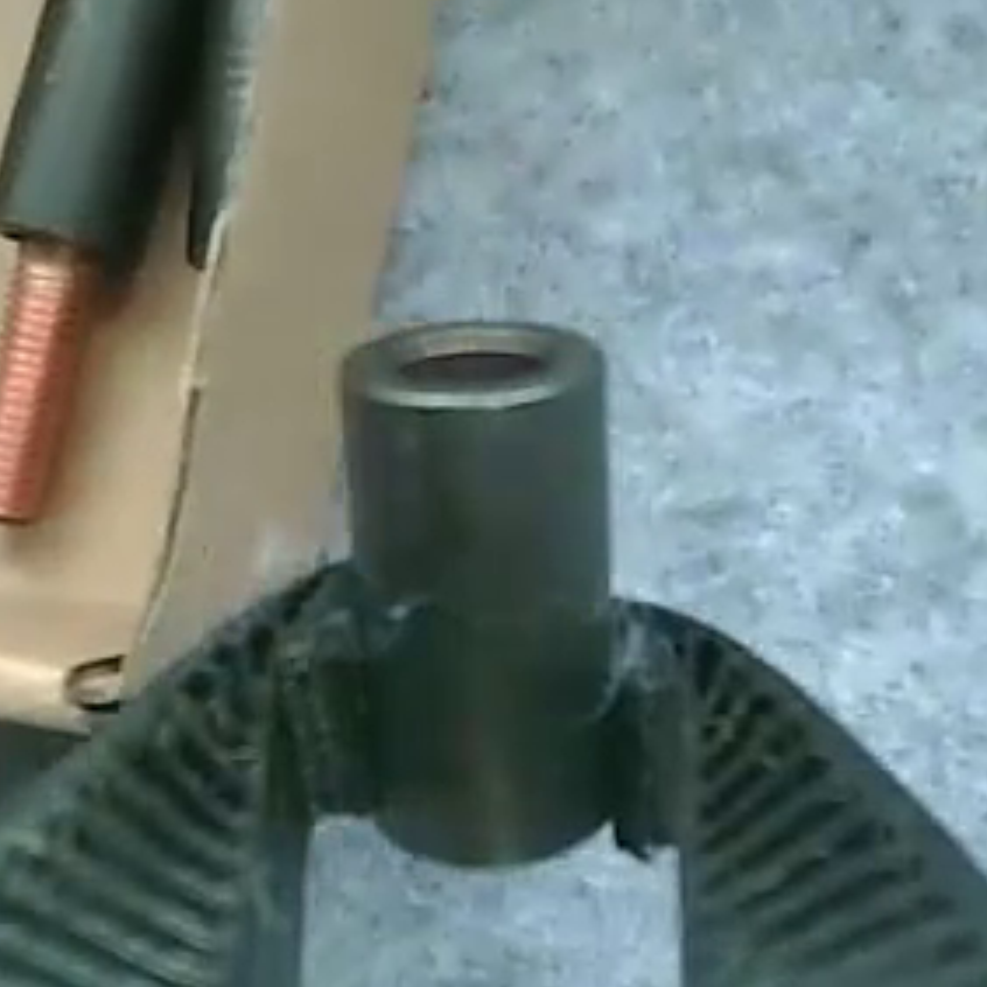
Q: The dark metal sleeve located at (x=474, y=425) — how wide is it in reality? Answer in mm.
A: From the image, the width of the dark metal sleeve located at (x=474, y=425) is estimated at 16 mm.
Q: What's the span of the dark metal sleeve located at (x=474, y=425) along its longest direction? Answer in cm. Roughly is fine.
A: Based on the photo, the length of the dark metal sleeve located at (x=474, y=425) is estimated at 4 cm.
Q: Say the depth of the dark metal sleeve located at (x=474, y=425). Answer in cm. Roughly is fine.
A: Along the camera's viewing axis, the dark metal sleeve located at (x=474, y=425) is 10 cm out.
